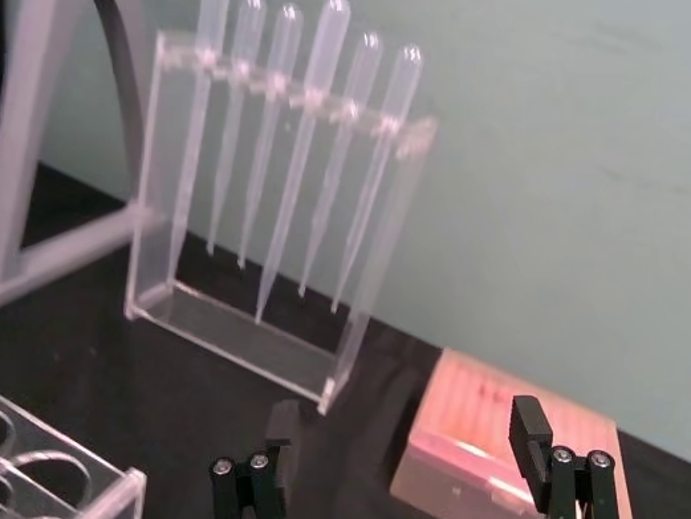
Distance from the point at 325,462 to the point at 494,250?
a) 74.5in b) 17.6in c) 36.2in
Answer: b) 17.6in
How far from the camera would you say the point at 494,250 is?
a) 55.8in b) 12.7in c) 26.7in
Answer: c) 26.7in
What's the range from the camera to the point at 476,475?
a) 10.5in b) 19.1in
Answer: a) 10.5in
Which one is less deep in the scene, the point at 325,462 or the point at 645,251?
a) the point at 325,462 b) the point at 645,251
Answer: a) the point at 325,462
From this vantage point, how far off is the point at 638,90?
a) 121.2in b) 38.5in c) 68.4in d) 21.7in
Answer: d) 21.7in
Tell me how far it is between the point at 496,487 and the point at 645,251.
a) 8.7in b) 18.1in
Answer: b) 18.1in
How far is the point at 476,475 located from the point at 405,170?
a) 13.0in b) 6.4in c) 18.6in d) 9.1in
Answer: b) 6.4in
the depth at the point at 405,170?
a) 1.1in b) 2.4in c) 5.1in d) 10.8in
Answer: d) 10.8in
